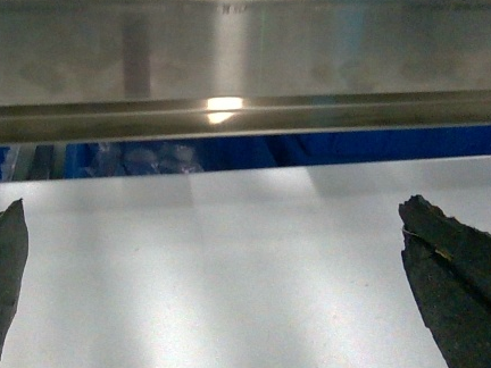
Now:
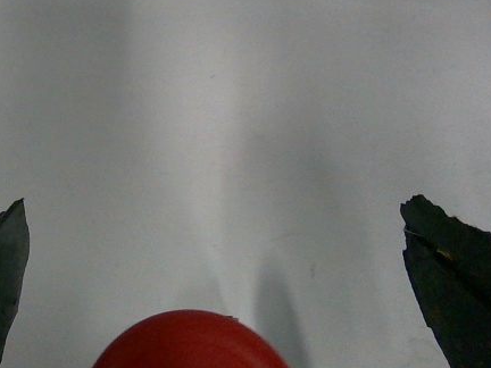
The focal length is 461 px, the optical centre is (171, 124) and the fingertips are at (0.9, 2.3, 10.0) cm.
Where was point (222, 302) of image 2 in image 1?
out of view
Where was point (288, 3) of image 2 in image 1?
[205, 253]
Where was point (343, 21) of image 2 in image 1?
[238, 260]
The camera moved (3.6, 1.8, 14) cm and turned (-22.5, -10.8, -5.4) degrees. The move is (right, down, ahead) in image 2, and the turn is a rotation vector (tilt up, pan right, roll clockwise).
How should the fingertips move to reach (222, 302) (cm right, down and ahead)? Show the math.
Same point in image 1: out of view, so can't triangulate
Depth ~ 14.1 cm
Right of the camera = (x - centre x) * depth / focal length = (222 - 171) * 14.1 / 461 = 1.6 cm
Down from the camera = (y - centre y) * depth / focal length = (302 - 124) * 14.1 / 461 = 5.4 cm
Offset = (right, down, depth) - fingertips = (1.6, 5.4, 14.1) - (0.9, 2.3, 10.0) = (0.7, 3.1, 4.1) cm
Would the fingertips close on that exact spot? no
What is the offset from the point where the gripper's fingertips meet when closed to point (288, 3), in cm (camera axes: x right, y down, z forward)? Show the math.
Same point in image 1: (205, 253)
Lens distortion: small
Corrected for the turn = (205, 253) rotated by (22.5, 10.8, 5.4) degrees = (289, 76)
Disparity in y = 76 - 3 = 73 px
Pixels from centre = 76 - 124 = -48 px
Depth = (focal length * move down - pixels from centre * move ahead) / disparity = (461 * 1.8 - (-48) * 14) / 73 = (829.8 - (-672)) / 73 = 1501.8 / 73 = 20.6 cm
Right of the camera = (x - centre x) * depth / focal length = (288 - 171) * 20.6 / 461 = 5.2 cm
Down from the camera = (y - centre y) * depth / focal length = (3 - 124) * 20.6 / 461 = -5.4 cm
Offset = (right, down, depth) - fingertips = (5.2, -5.4, 20.6) - (0.9, 2.3, 10.0) = (4.3, -7.7, 10.6) cm
Would the fingertips close on that exact spot? no
